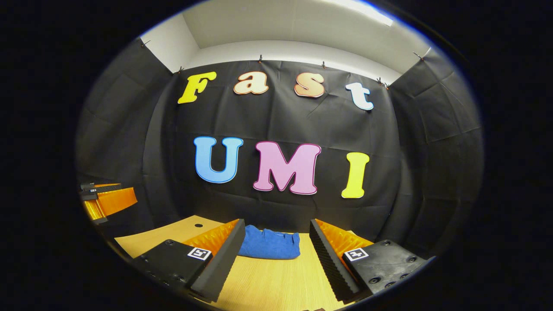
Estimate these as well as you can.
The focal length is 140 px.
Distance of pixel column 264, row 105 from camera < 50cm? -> No.
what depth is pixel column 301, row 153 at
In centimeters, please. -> 77.3cm.
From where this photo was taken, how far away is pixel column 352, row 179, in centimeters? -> 75.4cm.
